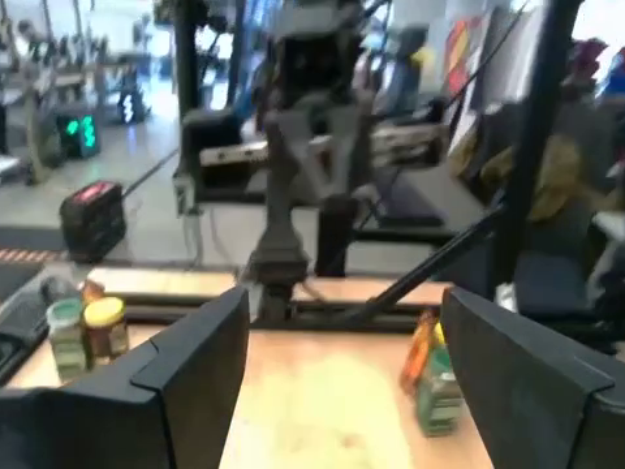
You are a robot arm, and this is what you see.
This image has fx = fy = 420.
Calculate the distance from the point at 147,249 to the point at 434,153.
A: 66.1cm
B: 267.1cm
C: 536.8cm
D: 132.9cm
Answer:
B: 267.1cm
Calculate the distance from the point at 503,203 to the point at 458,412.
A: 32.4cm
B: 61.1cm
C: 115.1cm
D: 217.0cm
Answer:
A: 32.4cm
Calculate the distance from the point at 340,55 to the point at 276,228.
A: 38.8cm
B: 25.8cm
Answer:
A: 38.8cm
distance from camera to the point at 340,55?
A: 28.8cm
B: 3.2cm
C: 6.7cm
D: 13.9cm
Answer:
A: 28.8cm
